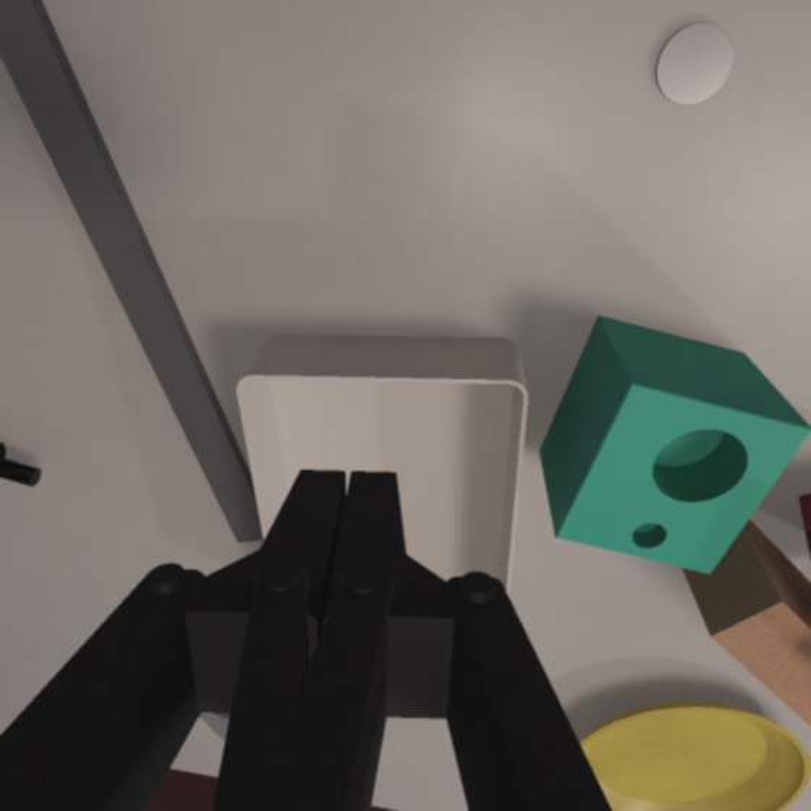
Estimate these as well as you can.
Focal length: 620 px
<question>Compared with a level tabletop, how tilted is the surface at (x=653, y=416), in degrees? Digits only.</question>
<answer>0</answer>
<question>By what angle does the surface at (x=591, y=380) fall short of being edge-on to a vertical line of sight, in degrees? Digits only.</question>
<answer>0</answer>
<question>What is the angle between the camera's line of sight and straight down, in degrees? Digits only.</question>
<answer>31</answer>
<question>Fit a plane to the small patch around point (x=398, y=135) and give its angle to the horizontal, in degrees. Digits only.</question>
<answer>0</answer>
